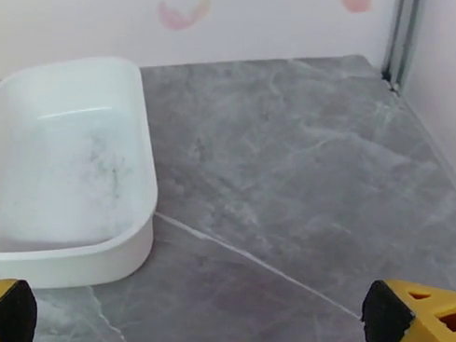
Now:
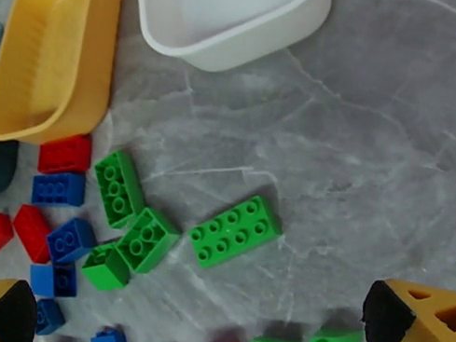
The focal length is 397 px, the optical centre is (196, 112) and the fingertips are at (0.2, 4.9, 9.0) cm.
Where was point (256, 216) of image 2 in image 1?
out of view
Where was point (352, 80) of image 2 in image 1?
[155, 336]
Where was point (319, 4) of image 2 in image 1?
[136, 250]
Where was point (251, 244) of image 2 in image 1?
out of view
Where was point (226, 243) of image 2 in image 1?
out of view
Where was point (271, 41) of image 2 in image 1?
[76, 275]
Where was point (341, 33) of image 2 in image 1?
[153, 285]
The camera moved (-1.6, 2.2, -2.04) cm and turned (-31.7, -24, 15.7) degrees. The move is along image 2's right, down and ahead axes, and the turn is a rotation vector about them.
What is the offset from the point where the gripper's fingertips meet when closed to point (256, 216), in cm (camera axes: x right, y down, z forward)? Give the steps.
In image 1: out of view, so can't triangulate
Estimated depth ≈ 26.9 cm
Right of the camera ≈ 4.2 cm
Down from the camera ≈ 7.2 cm
Offset = (right, down, depth) - fingertips = (4.2, 7.2, 26.9) - (0.2, 4.9, 9.0) = (4.0, 2.3, 17.9) cm
If I closed now, would that point be between the fingertips? no
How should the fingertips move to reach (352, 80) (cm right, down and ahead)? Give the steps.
In image 1: (155, 336)
Lens distortion: small
Corrected for the turn = (155, 336) rotated by (31.7, 24, -15.7) degrees = (352, 81)
Shift in y = 81 - 80 = 1 px, too small to triangulate
Estimated depth ≈ 28.3 cm
Right of the camera ≈ 11.9 cm
Down from the camera ≈ -2.5 cm
Offset = (right, down, depth) - fingertips = (11.9, -2.5, 28.3) - (0.2, 4.9, 9.0) = (11.7, -7.4, 19.3) cm
If I closed now, would that point be between the fingertips? no
